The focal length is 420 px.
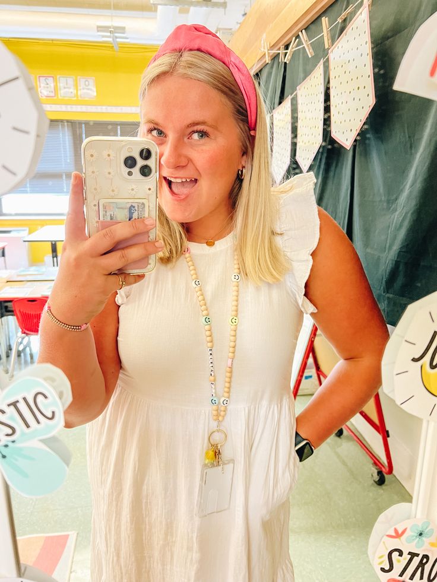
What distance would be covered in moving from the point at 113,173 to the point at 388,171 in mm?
757

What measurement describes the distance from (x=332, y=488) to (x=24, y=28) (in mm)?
1597

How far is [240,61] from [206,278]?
1.14 ft

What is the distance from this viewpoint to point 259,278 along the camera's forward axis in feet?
2.29

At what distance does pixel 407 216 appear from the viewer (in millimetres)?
890

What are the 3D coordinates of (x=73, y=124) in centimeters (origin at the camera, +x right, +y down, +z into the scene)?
(-13, -15, 38)

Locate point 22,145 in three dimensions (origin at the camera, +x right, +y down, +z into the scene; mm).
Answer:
(-162, -120, 349)

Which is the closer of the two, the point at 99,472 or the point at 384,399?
the point at 99,472

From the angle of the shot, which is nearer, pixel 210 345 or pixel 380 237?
pixel 210 345

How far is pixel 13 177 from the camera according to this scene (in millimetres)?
357

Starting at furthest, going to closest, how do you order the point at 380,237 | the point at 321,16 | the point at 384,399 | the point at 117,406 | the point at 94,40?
the point at 384,399 → the point at 321,16 → the point at 380,237 → the point at 117,406 → the point at 94,40

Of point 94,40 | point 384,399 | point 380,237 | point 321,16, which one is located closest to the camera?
point 94,40

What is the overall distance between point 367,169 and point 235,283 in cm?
59

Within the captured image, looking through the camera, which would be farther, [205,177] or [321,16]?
[321,16]

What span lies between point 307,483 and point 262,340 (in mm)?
1132

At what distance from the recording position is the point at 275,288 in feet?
2.33

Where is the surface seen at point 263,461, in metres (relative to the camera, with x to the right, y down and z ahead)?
(0.08, 0.30, 0.74)

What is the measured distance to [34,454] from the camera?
397 millimetres

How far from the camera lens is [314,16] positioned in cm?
130

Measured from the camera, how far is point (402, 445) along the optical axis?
4.89ft

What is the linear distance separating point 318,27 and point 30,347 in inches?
51.9

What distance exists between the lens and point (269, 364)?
0.71 m

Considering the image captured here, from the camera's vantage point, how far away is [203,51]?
2.08 feet
